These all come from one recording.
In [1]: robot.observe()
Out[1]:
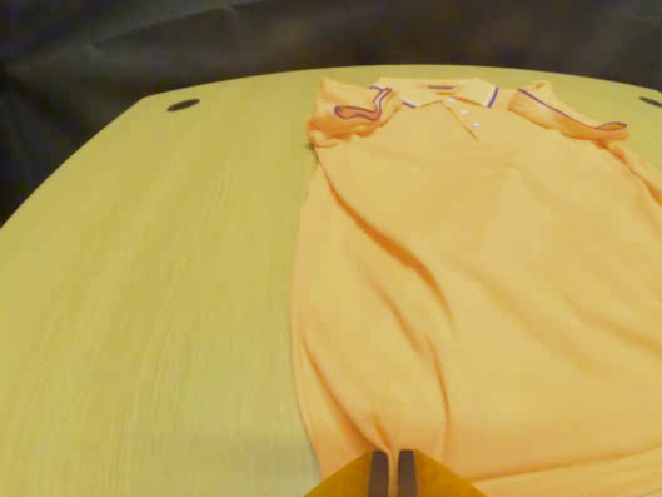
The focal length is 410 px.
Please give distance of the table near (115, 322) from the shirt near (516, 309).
~26.1 cm
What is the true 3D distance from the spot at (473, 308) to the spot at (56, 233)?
40.6 cm
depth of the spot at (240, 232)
The depth is 30.7 cm.
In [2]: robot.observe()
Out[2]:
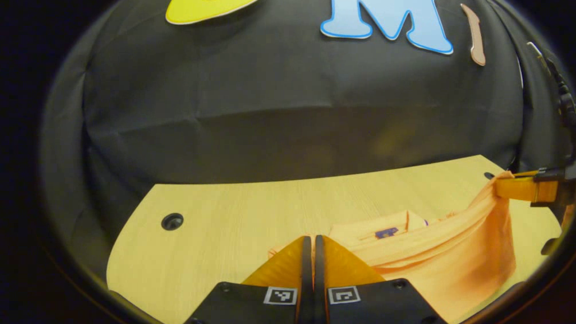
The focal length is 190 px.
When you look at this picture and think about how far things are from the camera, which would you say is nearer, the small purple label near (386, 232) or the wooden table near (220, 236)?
Should be the small purple label.
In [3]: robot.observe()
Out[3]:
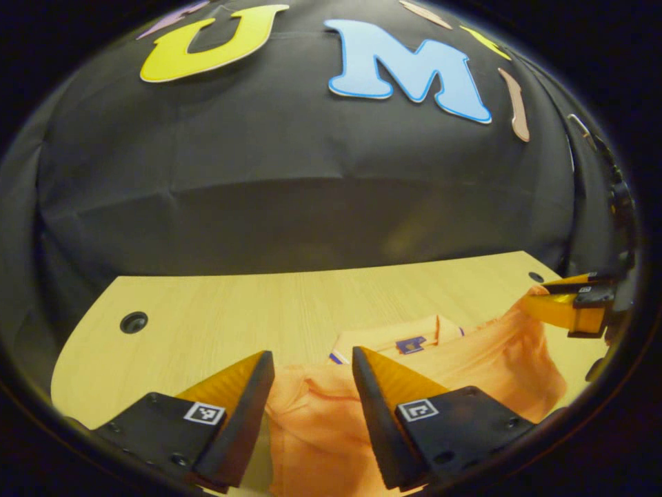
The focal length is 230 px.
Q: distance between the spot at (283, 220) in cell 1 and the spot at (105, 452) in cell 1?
I get 22.5 cm.
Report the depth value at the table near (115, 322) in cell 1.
It's roughly 24.6 cm from the lens.
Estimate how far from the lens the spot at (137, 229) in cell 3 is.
Close to 32.1 cm.
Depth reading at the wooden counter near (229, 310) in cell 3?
30.2 cm.
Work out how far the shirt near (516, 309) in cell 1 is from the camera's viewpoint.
It's 21.0 cm away.
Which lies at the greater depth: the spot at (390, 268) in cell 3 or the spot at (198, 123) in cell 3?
The spot at (390, 268) in cell 3 lies farther out.
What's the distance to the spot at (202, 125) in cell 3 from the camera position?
The camera is 28.1 cm from the spot at (202, 125) in cell 3.
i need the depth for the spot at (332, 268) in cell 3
Somewhere near 43.4 cm.
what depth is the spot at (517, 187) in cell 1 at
31.2 cm, roughly.
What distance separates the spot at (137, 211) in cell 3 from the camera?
Looks like 30.8 cm.
